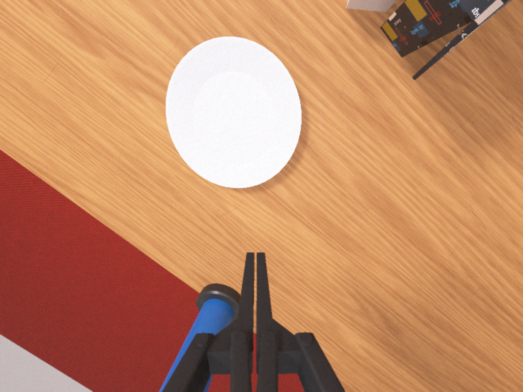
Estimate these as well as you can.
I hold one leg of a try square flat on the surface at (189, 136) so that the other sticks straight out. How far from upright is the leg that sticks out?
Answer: 23°
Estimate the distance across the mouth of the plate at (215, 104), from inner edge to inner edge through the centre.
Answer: 16 cm
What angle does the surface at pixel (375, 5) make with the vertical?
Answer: 0°
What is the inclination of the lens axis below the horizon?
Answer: 64°
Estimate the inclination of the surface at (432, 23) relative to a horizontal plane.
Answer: 90°
